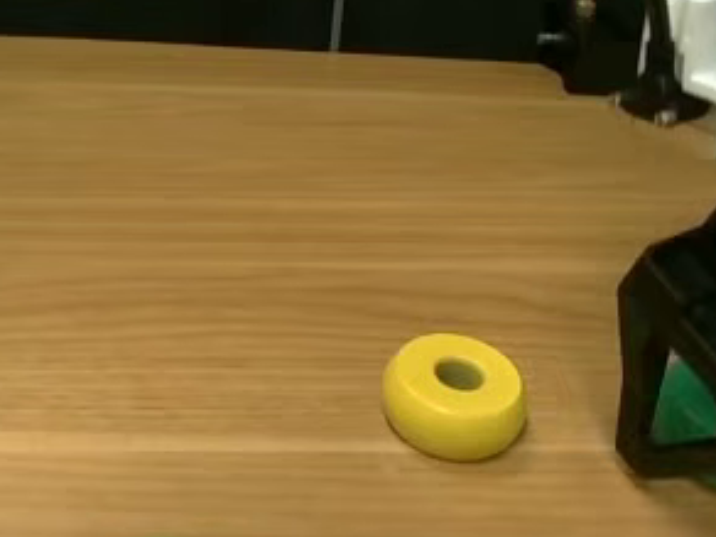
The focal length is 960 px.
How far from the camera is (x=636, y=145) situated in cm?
55.7

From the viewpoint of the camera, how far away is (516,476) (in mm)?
324

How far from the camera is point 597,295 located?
0.423 metres

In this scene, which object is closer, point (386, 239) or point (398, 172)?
point (386, 239)

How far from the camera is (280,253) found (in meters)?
0.414

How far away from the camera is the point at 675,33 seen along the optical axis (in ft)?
0.977

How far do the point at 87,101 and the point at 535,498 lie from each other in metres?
0.327

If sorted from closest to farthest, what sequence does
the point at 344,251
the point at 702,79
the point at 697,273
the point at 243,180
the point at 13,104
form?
the point at 697,273
the point at 702,79
the point at 344,251
the point at 243,180
the point at 13,104

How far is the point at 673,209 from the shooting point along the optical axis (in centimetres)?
49.8

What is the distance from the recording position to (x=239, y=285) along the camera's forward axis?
0.390 m

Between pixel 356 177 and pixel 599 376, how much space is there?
0.165m

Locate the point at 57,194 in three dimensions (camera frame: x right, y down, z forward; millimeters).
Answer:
(-138, -34, 429)

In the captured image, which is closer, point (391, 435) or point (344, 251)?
point (391, 435)

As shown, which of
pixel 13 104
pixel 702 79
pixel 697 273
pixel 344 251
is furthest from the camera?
pixel 13 104

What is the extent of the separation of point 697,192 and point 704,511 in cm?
23.7

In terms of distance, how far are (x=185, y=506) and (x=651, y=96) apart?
19.3 centimetres

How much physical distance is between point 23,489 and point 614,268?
27.4cm

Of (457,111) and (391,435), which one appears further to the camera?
(457,111)

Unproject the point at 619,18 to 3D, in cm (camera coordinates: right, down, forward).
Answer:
(16.7, -16.2, 63.5)

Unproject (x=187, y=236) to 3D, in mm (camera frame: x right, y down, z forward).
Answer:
(-75, -14, 415)

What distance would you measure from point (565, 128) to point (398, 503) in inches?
12.52

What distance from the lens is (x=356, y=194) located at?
46.7 centimetres

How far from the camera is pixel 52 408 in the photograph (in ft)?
1.035
